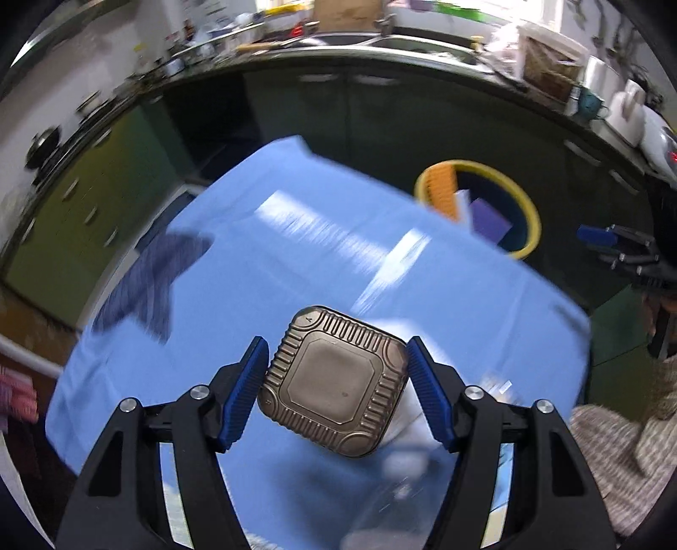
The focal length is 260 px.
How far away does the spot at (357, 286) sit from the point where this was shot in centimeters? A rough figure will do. 27
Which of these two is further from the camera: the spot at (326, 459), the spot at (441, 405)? spot at (326, 459)
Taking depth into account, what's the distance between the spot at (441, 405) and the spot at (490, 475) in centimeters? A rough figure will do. 3
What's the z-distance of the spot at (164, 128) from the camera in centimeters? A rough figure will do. 106
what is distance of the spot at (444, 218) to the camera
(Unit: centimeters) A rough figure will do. 30
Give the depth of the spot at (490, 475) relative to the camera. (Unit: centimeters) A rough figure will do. 4
